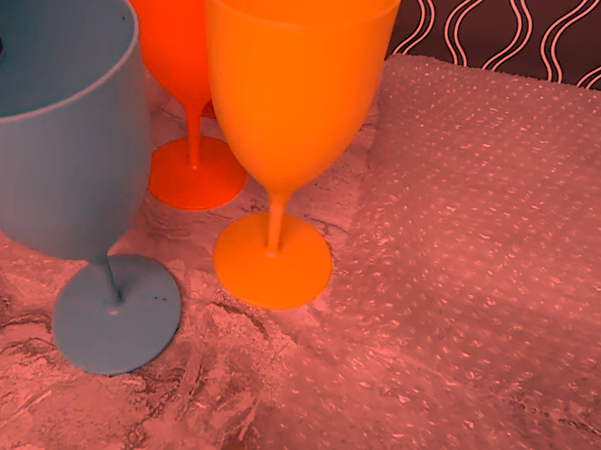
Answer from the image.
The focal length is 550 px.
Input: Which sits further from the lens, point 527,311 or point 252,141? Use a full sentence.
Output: Of point 252,141 and point 527,311, the camera is farther from point 527,311.
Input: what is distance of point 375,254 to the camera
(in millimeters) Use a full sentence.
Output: The depth of point 375,254 is 369 mm.
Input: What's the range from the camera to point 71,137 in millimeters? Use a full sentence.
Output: Looking through the camera, point 71,137 is about 187 mm away.
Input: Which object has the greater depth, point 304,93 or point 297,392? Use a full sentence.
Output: Out of point 304,93 and point 297,392, the one further from the camera is point 297,392.
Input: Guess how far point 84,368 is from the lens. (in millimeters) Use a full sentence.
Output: Point 84,368 lies at roughly 284 mm from the camera.
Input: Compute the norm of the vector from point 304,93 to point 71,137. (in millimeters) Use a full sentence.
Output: Point 304,93 and point 71,137 sit about 95 mm from each other.
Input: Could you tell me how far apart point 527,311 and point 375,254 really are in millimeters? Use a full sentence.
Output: As the crow flies, point 527,311 to point 375,254 is 94 mm.
